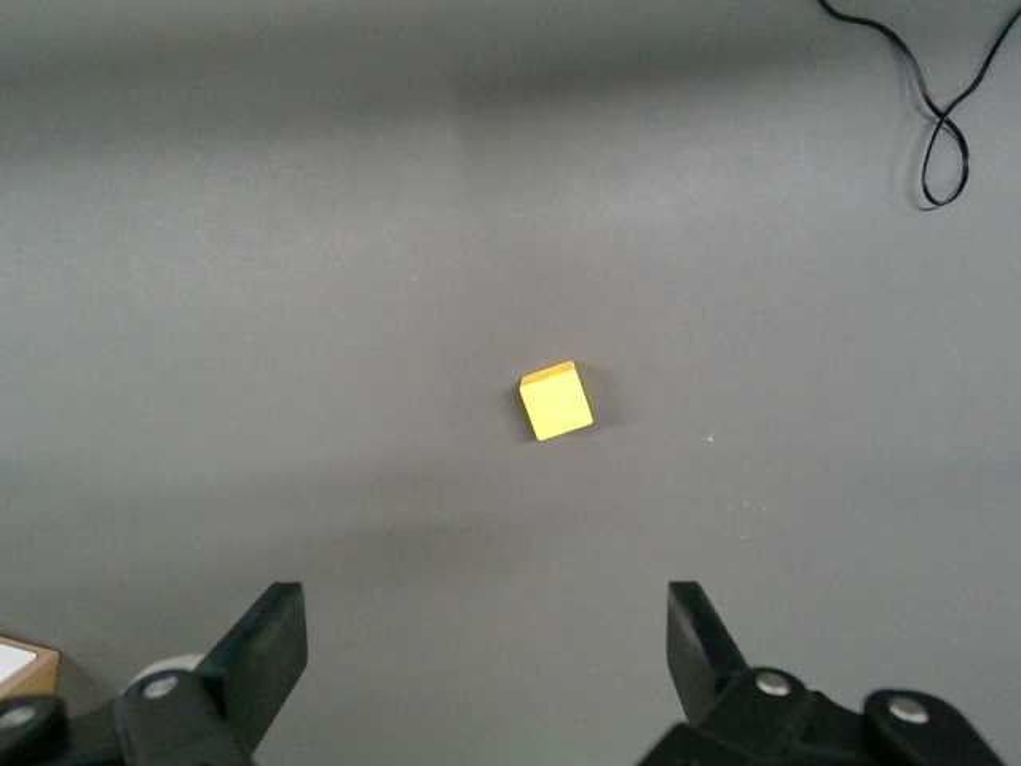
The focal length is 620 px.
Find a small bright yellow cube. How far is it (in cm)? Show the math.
Pixel: (551, 391)
Edge pixels: (544, 369), (565, 431)
Span in pixels = sqrt((565 - 544)**2 + (431 - 369)**2) = 65 px
Real span ~ 5.7 cm
Depth = focal length * real span / span in pixels = 620 * 5.7 / 65 = 54.4 cm
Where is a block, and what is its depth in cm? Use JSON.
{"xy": [26, 666], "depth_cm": 61.5}
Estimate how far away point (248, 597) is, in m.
0.63
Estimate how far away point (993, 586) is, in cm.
59.1
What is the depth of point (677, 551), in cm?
59.8
